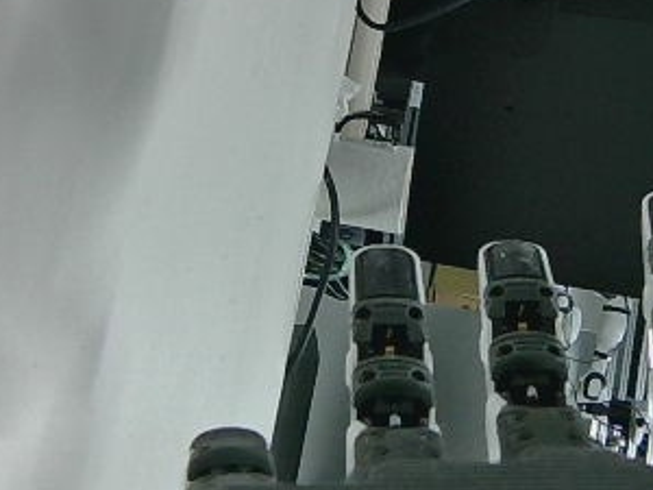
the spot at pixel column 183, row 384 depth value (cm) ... 36.2
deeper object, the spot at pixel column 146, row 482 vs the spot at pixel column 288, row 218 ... spot at pixel column 288, row 218
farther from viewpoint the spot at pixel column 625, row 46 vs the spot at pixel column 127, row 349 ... spot at pixel column 625, row 46
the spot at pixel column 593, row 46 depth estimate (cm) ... 73.9
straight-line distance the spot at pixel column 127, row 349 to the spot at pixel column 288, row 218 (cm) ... 19.5
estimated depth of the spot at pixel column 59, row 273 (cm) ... 24.4
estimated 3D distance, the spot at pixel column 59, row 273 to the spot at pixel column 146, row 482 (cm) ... 11.9
